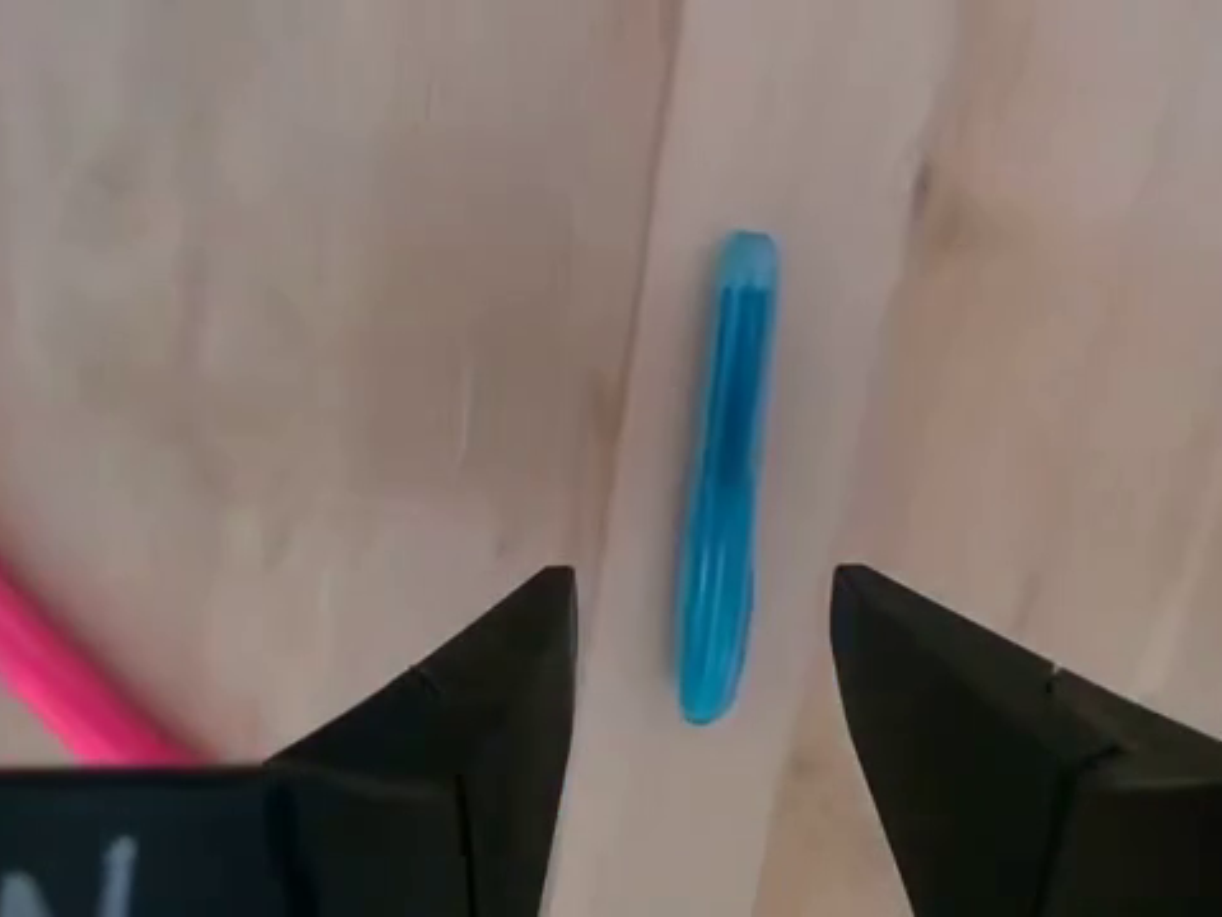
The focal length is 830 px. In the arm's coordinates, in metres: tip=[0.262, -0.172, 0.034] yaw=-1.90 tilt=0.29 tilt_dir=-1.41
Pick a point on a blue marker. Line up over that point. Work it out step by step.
Blue marker: pixel (716, 548)
Spot straight below the gripper: (634, 526)
Error right in the image ~ 0.014 m
Error up in the image ~ -0.004 m
Image right, in the arm's axes = (cos(yaw), sin(yaw)) = (cos(-1.90), sin(-1.90)) = (-0.323, -0.946)
Image up, in the arm's axes = (-sin(yaw), cos(yaw)) = (0.946, -0.323)
Move = error right * image right + error up * image up = 0.014 * (-0.323, -0.946) + (-0.004) * (0.946, -0.323) = (-0.008, -0.012) m
Goal = tip + move = (0.262, -0.172) + (-0.008, -0.012) = (0.254, -0.184) m
Distance to move = sqrt((-0.008)**2 + (-0.012)**2) = 0.014 m
Lined up before moving (within 0.02 m)? 0.014 < 0.02, so yes
